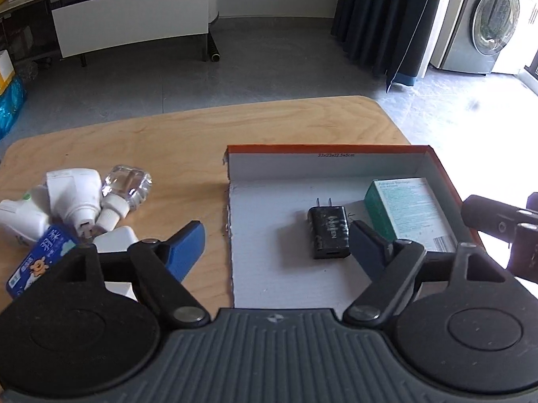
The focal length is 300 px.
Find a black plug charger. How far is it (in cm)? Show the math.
Position in the image: (329, 231)
Edge pixels: (325, 205), (333, 258)
Size in the image = √((333 − 325)² + (258 − 205)²) = 54 px
Real size ≈ 4.8 cm
Depth = focal length × real size ÷ size in the image = 300 × 4.8 ÷ 54 = 26.7 cm
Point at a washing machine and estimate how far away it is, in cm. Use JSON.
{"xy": [494, 18], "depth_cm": 132.0}
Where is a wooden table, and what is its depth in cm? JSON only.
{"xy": [184, 141], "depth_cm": 34.0}
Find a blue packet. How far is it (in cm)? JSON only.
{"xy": [39, 258], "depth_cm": 18.1}
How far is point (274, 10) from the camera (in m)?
1.508
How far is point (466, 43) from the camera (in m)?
1.420
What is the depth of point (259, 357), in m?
0.048
